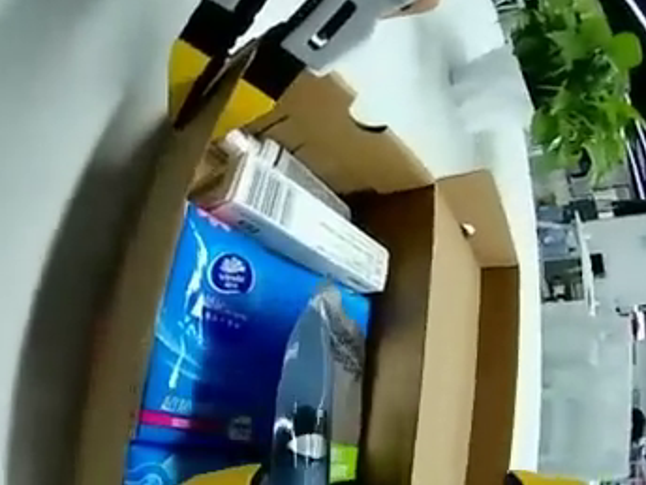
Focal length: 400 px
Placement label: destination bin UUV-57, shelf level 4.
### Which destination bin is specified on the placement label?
The specified destination bin is UUV-57.

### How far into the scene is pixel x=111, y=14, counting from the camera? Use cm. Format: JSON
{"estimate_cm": 19.9}

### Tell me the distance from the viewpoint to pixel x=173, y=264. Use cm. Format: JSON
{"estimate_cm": 15.0}

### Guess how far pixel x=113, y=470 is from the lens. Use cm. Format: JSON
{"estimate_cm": 10.8}

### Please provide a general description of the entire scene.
An open brown cardboard box holds blue packages, a white carton with a barcode, and a dark, glossy item. The box rests against a pale surface, with green foliage and a cluttered indoor area visible to the right. Parts of a black and yellow device appear at the top edge.

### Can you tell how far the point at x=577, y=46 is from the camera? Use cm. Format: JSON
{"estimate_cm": 43.5}

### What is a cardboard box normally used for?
Storing or transporting items.

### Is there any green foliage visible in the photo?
Yes, there is.

